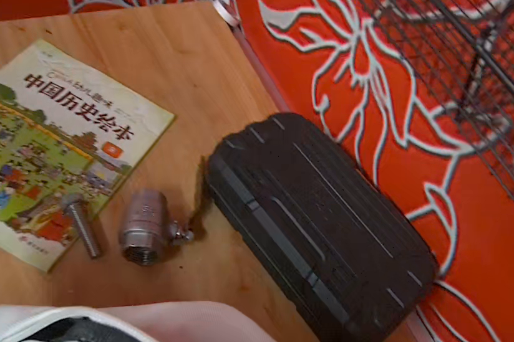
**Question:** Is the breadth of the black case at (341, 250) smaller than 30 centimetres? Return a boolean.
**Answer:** True

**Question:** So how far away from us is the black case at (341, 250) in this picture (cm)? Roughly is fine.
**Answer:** ~41 centimetres.

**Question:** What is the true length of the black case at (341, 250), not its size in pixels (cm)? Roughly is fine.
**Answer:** ~24 centimetres.

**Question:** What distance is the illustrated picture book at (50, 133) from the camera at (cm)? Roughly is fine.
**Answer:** ~47 centimetres.

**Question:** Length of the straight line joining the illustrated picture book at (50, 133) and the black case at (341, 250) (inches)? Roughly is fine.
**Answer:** ~13 inches.

